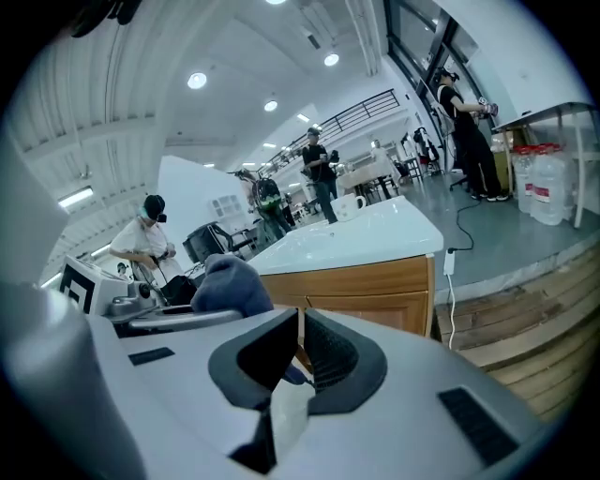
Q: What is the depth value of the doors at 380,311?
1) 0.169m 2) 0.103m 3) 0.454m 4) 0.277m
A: 4
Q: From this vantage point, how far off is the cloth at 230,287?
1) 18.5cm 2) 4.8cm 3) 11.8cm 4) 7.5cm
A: 3
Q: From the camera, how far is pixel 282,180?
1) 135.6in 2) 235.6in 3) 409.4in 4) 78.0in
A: 2
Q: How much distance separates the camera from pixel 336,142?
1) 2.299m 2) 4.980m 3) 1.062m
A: 2
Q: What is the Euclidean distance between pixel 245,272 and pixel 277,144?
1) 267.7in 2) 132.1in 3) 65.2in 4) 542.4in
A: 1
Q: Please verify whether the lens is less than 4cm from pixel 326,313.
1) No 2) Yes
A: 1
